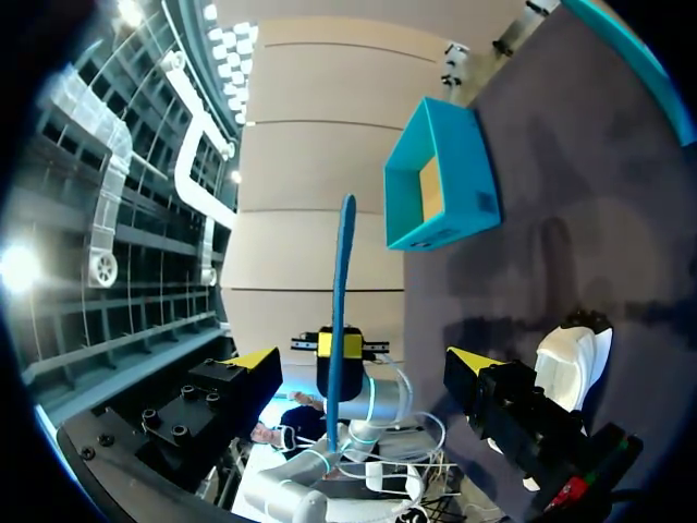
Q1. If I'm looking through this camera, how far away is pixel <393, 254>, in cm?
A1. It's about 183.9 cm away.

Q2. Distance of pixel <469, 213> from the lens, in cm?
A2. 38.0 cm from the camera.

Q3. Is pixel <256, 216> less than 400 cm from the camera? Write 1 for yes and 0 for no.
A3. 1

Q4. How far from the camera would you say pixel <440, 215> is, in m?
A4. 0.382 m from the camera.

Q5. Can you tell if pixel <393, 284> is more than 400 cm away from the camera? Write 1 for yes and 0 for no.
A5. 0

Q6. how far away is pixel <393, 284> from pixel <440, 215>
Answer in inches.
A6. Just about 54.1 in.

